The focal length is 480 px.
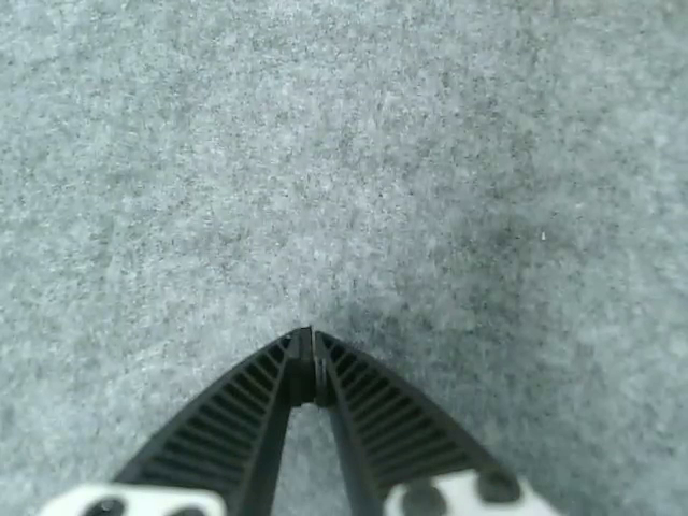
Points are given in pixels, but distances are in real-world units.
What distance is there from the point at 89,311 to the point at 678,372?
190 mm

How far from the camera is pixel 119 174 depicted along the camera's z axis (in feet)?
0.571

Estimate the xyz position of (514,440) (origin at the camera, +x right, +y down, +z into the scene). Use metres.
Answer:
(0.052, 0.055, 0.148)

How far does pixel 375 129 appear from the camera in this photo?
0.178 m

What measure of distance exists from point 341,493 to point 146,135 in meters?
0.139

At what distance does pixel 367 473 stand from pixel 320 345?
0.048 m

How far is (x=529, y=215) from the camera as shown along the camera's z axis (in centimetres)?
16.8

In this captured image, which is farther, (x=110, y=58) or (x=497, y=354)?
(x=110, y=58)

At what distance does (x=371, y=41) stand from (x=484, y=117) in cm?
5.3

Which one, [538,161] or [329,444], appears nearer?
[329,444]

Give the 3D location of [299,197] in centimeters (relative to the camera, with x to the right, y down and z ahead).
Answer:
(-1.5, -2.1, 17.1)

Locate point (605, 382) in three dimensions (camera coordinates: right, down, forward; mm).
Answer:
(83, 39, 153)

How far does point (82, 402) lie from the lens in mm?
153

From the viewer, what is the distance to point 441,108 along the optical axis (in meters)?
0.180

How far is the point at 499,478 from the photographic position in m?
0.075

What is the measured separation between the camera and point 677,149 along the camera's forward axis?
0.174m

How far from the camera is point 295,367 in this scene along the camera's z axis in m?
0.117

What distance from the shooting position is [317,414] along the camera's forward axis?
0.493ft

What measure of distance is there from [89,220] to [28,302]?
0.109 feet

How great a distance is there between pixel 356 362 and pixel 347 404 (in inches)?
0.64

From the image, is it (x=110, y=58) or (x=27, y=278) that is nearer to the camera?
(x=27, y=278)
